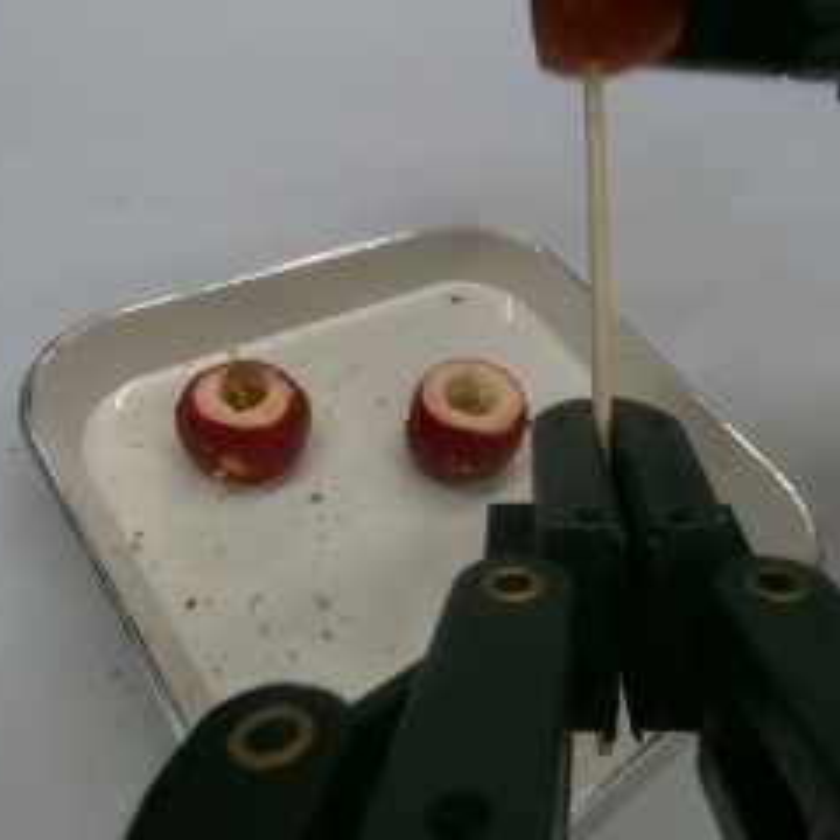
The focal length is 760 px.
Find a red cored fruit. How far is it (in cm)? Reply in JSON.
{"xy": [246, 407], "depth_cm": 17.6}
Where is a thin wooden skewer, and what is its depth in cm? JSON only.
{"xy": [596, 68], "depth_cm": 10.2}
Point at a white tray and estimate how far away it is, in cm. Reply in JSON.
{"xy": [278, 582], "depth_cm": 16.4}
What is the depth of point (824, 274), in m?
0.313
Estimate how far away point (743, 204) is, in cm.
33.6
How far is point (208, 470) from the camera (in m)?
0.172
